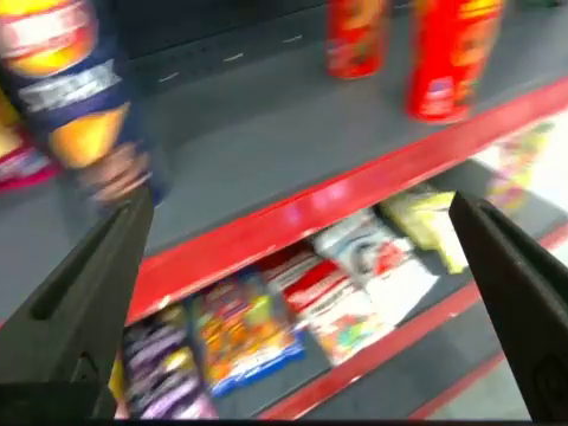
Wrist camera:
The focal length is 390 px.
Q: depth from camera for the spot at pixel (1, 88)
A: I'd say 42.8 cm.
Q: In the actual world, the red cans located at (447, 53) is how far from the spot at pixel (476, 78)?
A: Looks like 12.4 cm.
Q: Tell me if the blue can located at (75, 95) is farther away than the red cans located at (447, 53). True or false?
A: False
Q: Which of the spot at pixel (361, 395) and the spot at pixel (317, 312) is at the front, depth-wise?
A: The spot at pixel (317, 312) is closer to the camera.
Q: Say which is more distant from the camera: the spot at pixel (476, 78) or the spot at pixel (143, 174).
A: My answer is the spot at pixel (476, 78).
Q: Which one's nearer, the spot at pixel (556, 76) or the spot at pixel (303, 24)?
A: The spot at pixel (556, 76) is closer to the camera.
